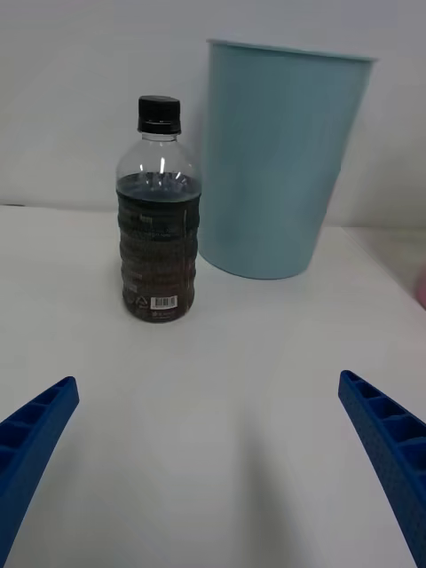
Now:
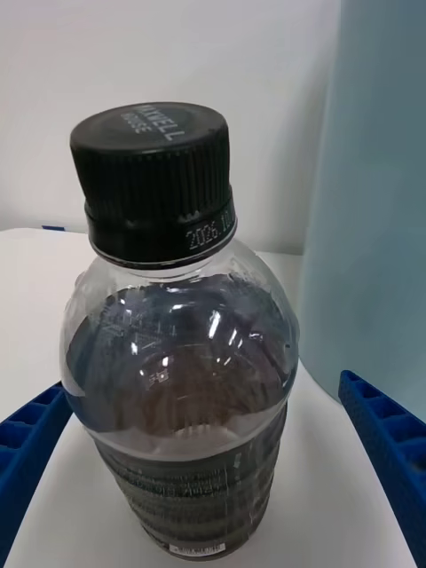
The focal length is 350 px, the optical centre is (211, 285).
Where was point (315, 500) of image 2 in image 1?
[218, 302]
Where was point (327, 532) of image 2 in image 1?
[225, 309]
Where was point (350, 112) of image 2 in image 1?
[216, 114]
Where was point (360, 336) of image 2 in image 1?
[231, 221]
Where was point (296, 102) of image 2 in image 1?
[191, 120]
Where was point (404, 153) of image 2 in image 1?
[235, 128]
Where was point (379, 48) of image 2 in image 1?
[223, 90]
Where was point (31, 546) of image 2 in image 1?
[74, 325]
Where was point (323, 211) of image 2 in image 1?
[209, 161]
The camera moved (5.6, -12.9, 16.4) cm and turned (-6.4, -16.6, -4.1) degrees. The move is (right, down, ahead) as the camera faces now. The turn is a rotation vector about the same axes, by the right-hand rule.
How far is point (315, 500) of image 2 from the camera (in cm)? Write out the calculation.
In image 1: (218, 302)
Lens distortion: small
Corrected for the turn = (218, 302) rotated by (6.4, 16.6, 4.1) degrees = (323, 267)
Shift in y = 267 - 500 = -233 px
Pixels from centre = 267 - 285 = -18 px
Depth = (focal length × move down - pixels from centre × move ahead) / shift = (350 × (-12.9) - (-18) × 16.4) / (-233) = (-4515 - (-295.2)) / (-233) = -4219.8 / (-233) = 18.1 cm
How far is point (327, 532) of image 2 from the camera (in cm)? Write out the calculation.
In image 1: (225, 309)
Lens distortion: small
Corrected for the turn = (225, 309) rotated by (6.4, 16.6, 4.1) degrees = (330, 275)
Shift in y = 275 - 532 = -257 px
Pixels from centre = 275 - 285 = -10 px
Depth = (focal length × move down - pixels from centre × move ahead) / shift = (350 × (-12.9) - (-10) × 16.4) / (-257) = (-4515 - (-164)) / (-257) = -4351 / (-257) = 16.9 cm
